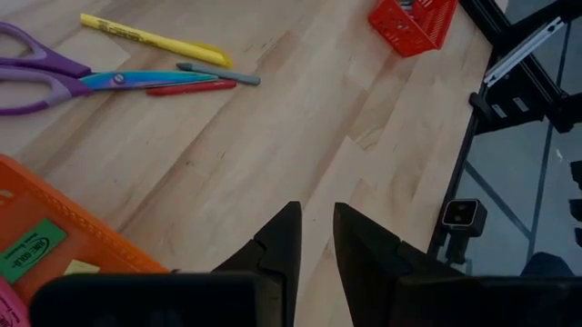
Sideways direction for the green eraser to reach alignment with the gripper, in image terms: right.
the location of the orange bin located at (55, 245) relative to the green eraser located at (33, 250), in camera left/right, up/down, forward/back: 0.010m right, 0.001m up and 0.007m forward
